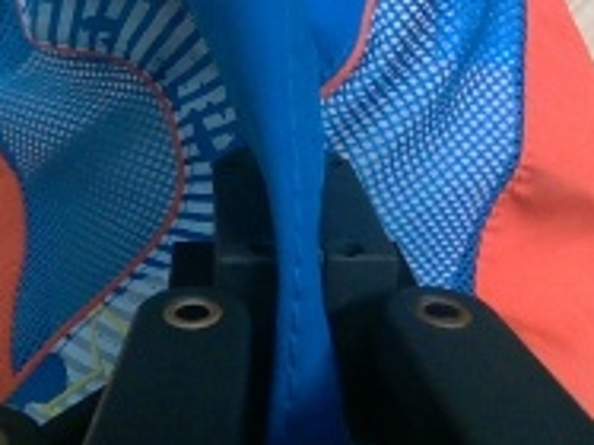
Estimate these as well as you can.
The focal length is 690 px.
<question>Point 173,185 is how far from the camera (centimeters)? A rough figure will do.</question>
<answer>12 centimeters</answer>
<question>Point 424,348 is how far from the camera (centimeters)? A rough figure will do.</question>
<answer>7 centimeters</answer>
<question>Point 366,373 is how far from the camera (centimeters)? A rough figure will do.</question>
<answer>8 centimeters</answer>
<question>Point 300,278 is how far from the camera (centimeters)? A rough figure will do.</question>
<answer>8 centimeters</answer>
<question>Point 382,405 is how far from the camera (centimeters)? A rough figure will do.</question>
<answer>8 centimeters</answer>
